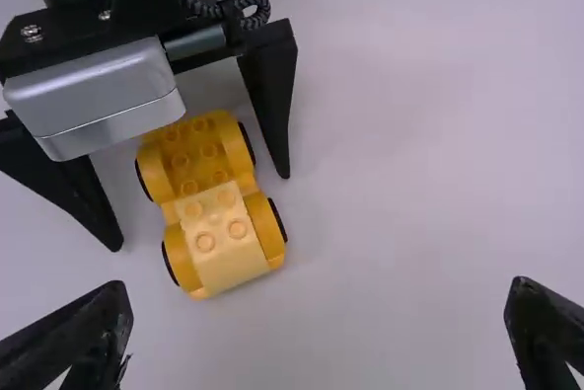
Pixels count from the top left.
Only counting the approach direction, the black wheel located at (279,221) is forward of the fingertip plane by 10.8 cm.
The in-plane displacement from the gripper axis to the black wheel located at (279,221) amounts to 2.2 cm left and 5.2 cm down.
